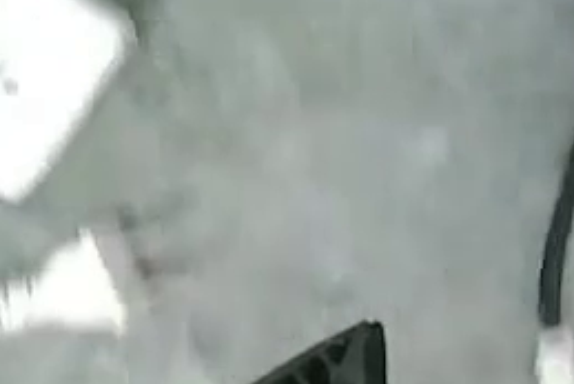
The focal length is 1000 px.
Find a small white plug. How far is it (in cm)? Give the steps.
Location: (76, 291)
Edges: (0, 285), (129, 282)
Span in the image = sqrt((129 - 0)**2 + (285 - 282)**2) = 129 px
Physical span ~ 3.5 cm
Distance = focal length * physical span / span in the image = 1000 * 3.5 / 129 = 27.1 cm
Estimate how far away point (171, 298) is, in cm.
26.0
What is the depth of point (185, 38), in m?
0.25
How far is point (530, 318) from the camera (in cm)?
24.9
